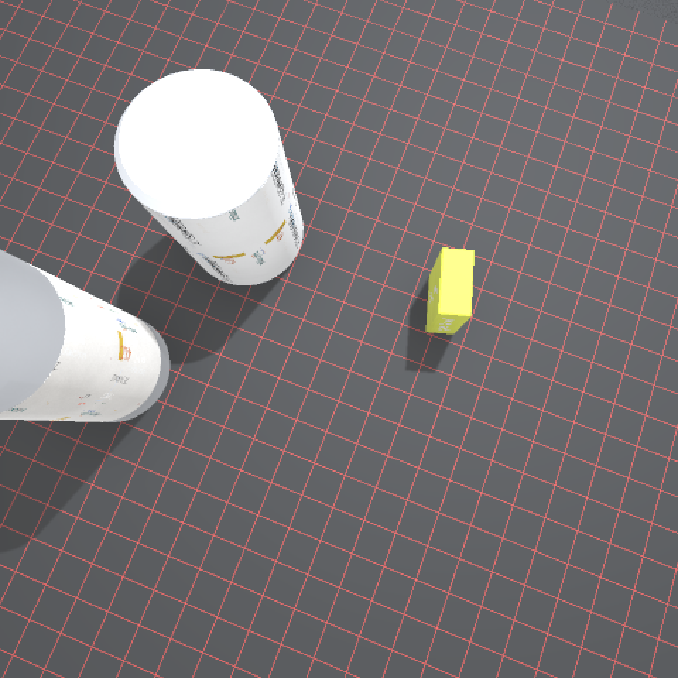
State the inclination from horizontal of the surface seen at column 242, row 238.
90°
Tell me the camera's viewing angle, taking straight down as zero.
11°
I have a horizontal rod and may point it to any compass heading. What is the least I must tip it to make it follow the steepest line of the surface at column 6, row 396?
90°
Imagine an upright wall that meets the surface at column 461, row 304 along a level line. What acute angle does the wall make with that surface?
90°
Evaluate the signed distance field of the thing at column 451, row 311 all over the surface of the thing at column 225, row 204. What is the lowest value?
8.6 cm
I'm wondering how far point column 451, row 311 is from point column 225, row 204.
12.6 cm
